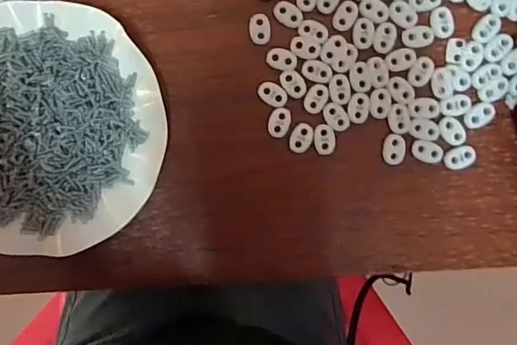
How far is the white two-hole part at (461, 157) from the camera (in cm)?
34.9
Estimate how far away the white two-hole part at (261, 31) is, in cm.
35.2
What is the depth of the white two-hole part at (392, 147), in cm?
35.2
